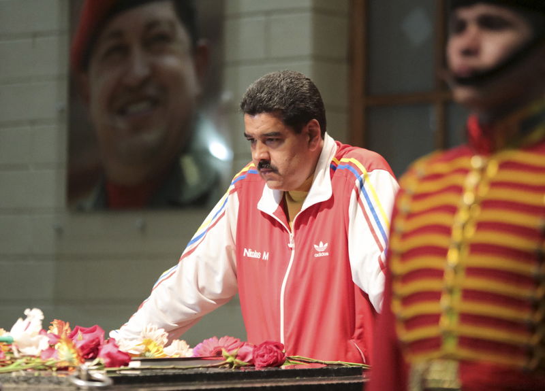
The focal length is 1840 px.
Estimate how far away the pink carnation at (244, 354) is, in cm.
408.2
